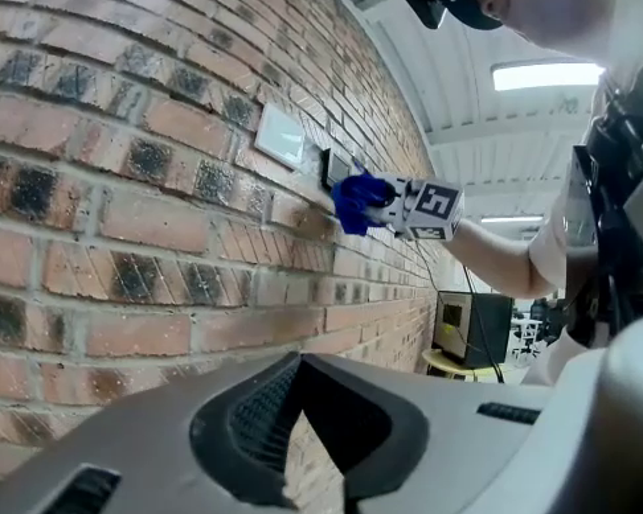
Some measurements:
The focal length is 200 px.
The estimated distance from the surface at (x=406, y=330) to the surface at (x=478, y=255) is 79.1 centimetres.
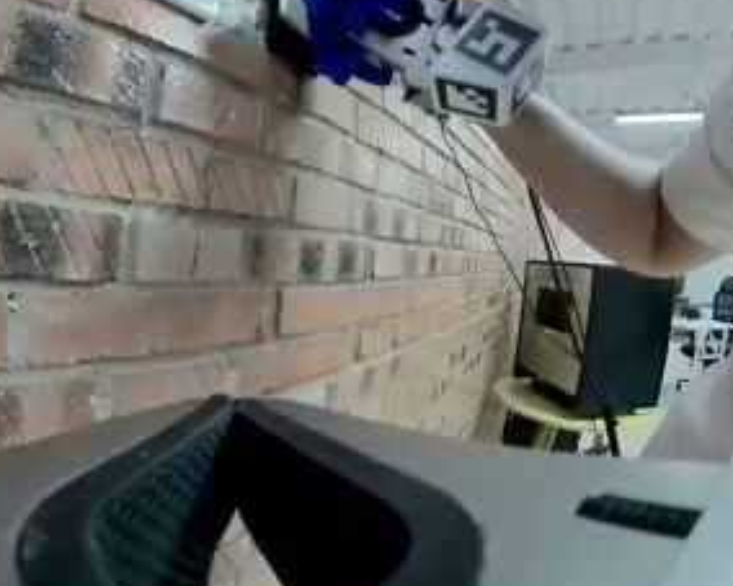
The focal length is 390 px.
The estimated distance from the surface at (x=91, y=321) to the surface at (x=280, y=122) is 25.9 centimetres.
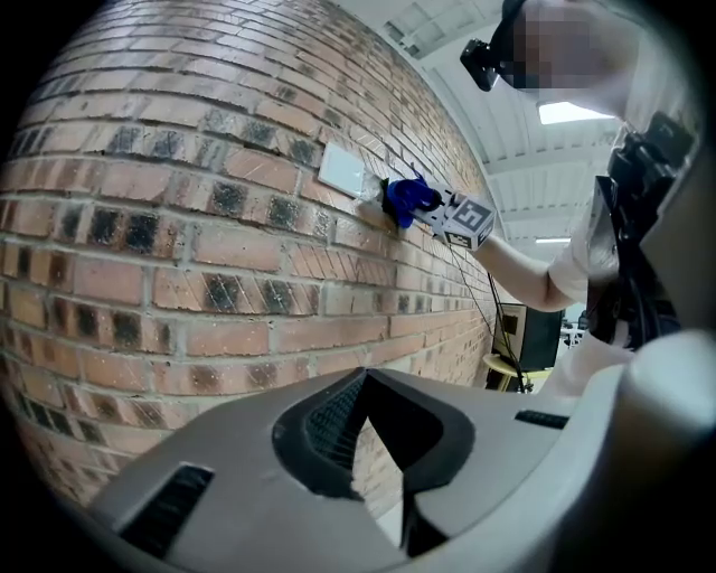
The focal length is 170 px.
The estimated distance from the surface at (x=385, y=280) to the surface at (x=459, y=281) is 51.3 centimetres.
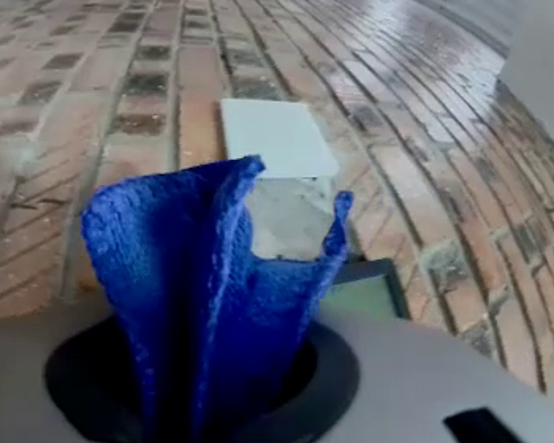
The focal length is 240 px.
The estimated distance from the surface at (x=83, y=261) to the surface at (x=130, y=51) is 27.6 centimetres.
